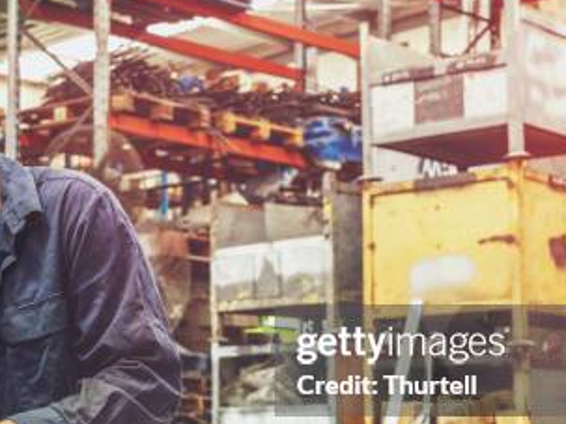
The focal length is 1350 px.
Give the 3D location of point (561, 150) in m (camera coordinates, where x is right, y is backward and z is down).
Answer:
(1.85, -9.20, -0.41)

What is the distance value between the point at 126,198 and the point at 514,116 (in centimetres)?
290

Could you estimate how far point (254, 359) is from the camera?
1016 cm

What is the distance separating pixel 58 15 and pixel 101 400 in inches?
364

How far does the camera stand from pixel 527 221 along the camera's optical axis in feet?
26.7

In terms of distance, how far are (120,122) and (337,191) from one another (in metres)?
2.41

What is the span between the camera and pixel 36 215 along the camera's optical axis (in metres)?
2.65

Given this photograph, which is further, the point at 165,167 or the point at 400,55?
the point at 165,167

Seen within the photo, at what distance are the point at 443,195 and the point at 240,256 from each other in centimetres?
174

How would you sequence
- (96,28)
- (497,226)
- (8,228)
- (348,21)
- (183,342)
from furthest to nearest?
1. (348,21)
2. (183,342)
3. (96,28)
4. (497,226)
5. (8,228)

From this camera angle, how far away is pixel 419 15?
57.9 ft

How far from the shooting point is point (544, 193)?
8.34 meters

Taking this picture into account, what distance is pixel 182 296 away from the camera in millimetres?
10392

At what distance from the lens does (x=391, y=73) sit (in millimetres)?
8805

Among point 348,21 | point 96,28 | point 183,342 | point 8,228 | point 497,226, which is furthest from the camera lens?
point 348,21

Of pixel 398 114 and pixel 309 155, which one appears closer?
pixel 398 114

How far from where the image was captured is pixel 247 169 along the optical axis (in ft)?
43.8

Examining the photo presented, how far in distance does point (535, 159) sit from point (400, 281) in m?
2.06

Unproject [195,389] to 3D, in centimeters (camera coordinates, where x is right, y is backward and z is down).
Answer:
(-79, -1223, 161)

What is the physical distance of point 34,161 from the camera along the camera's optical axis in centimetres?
1179

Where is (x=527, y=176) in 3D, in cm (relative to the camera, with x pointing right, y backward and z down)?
(145, -817, -21)

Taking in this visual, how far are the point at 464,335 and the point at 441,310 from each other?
197mm
